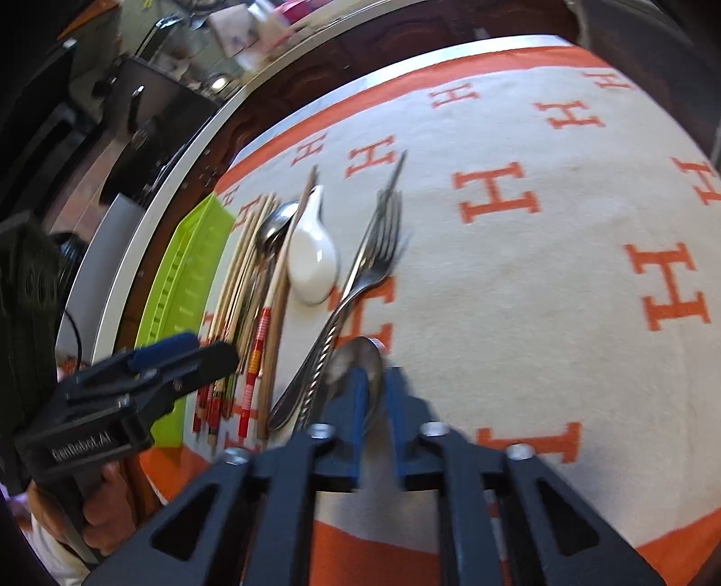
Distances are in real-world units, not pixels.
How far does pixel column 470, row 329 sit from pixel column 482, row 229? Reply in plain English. Approximately 57 millimeters.
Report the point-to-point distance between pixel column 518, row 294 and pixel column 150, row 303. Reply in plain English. About 410 millimeters.
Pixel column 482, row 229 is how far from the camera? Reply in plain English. It's 139 millimeters away.
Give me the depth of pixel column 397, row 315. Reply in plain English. The depth is 146 millimeters.
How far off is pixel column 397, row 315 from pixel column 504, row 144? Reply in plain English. roughly 143 millimeters
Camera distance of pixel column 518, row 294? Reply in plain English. It's 117 millimeters away.
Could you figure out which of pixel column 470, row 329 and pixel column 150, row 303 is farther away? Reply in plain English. That would be pixel column 150, row 303.
